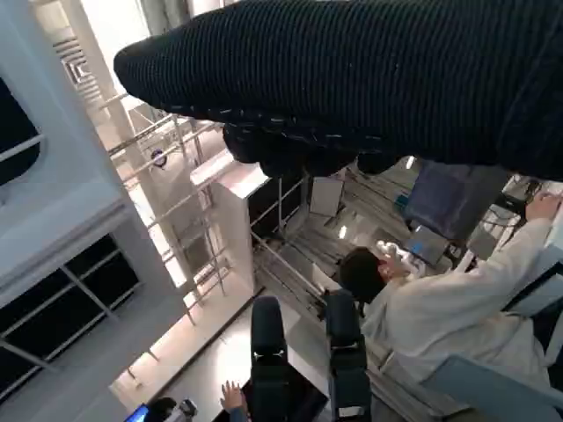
(1) How much extra distance from the camera does pixel x=478, y=342 have compared with pixel x=278, y=25, in mm? Format: JSON
Solution: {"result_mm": 901}
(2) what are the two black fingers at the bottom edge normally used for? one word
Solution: Gripping
(3) From this vantage point, how far off is pixel x=515, y=348, in mm? Format: JSON
Solution: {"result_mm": 971}
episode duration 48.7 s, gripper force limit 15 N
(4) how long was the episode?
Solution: The episode lasted 48.7 s.
(5) I'd like the distance from the camera to the point near x=439, y=307. Use mm. Format: JSON
Solution: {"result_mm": 958}
(6) pixel x=354, y=26 further from lens than pixel x=509, y=273
Format: JSON
Solution: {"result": false}
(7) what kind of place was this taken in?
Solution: It's an indoor lab or workshop-like space with white structures and metal rails.
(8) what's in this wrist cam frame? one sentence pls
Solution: A tilted view of a cluttered indoor workspace with black gripper fingers at the bottom, a dark ribbed object across the top, and a dark-haired person in a light top on the right.
